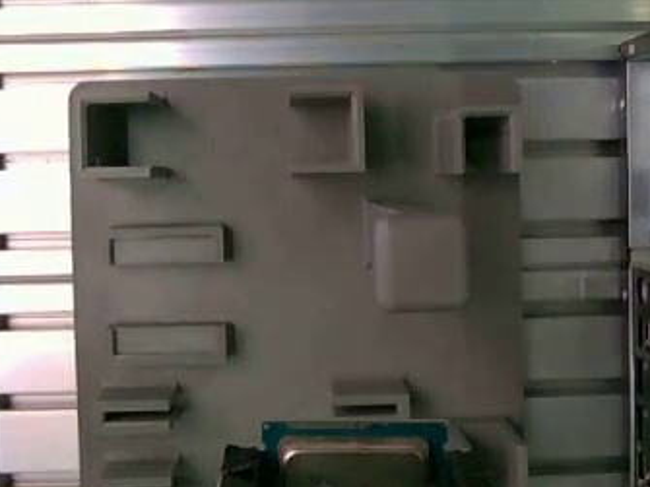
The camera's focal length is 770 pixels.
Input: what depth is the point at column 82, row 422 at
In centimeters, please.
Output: The depth is 38.2cm.
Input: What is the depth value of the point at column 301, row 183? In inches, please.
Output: It's roughly 14.6in from the lens.
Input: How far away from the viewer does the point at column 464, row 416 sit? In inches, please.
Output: The depth is 15.2in.
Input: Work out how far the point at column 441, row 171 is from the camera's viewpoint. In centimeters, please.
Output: It's roughly 36.5cm from the lens.
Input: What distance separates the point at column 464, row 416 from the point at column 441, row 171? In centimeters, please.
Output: About 12.1cm, straight-line.
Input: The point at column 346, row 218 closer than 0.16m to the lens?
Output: No
